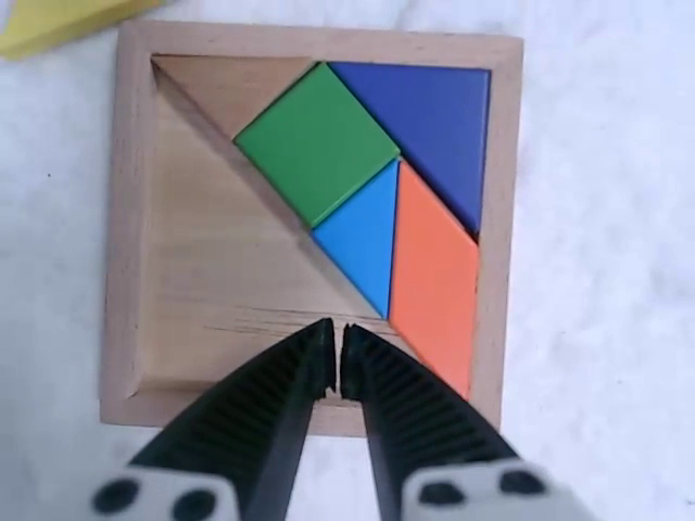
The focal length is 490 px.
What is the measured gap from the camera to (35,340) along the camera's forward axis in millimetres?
152

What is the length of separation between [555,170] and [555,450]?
8.7 centimetres

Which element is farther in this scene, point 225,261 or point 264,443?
point 225,261

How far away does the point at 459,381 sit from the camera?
144 mm

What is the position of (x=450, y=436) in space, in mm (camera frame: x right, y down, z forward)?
(16, 32, 88)

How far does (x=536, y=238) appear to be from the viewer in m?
0.152

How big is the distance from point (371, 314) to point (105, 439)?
91 mm

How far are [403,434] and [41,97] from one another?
14.8cm

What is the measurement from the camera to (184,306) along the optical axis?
0.150 meters

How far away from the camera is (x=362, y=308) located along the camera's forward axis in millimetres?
149

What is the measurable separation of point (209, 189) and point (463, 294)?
83 millimetres

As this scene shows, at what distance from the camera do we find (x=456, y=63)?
142 mm

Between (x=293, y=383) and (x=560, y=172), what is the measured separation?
0.343 feet

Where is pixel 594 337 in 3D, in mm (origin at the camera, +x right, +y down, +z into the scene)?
(73, 24, 152)

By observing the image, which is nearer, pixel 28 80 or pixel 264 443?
pixel 264 443

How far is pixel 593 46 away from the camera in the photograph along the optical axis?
0.496 feet

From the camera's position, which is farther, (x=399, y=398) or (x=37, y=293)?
(x=37, y=293)

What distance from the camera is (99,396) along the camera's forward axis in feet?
0.499

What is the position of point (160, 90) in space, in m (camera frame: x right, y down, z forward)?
(-0.060, -0.052, 0.149)

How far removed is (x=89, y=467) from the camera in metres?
0.152

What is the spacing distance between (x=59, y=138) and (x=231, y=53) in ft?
0.199
